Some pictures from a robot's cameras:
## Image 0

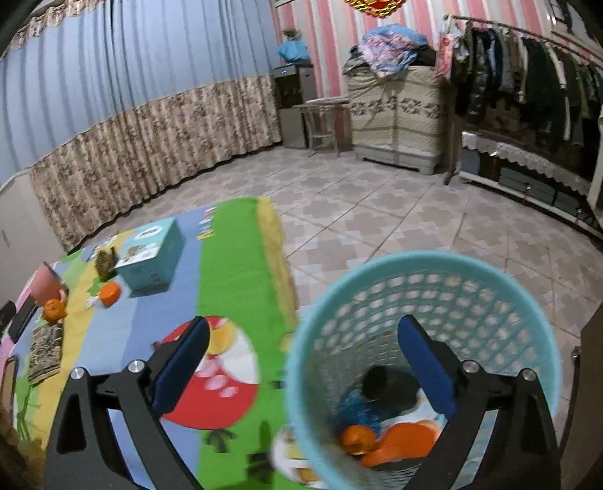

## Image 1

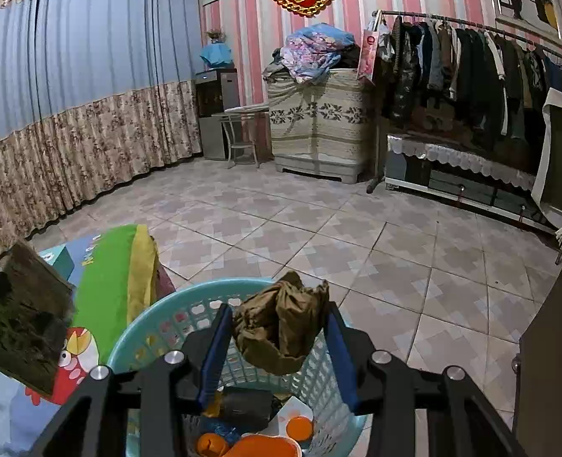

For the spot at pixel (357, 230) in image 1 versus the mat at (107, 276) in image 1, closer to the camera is the mat at (107, 276) in image 1.
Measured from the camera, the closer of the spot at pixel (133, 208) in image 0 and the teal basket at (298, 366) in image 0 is the teal basket at (298, 366) in image 0.
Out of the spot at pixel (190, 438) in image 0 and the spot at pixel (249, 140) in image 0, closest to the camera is the spot at pixel (190, 438) in image 0.
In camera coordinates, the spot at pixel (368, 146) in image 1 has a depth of 1.9 metres.
